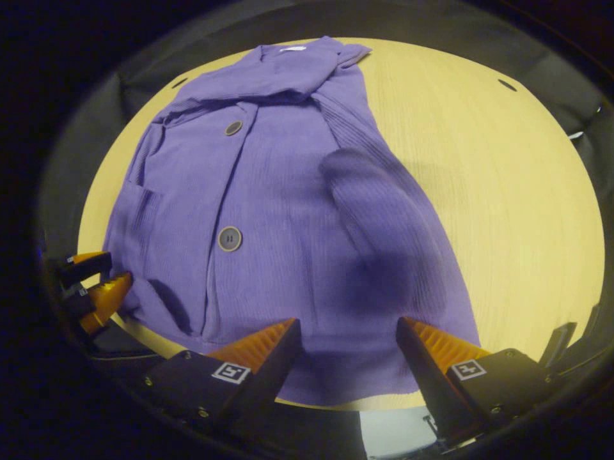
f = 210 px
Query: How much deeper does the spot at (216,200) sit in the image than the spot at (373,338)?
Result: by 38mm
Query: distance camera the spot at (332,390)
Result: I'd say 106mm.
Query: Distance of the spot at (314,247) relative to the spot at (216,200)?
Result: About 89mm, straight-line.
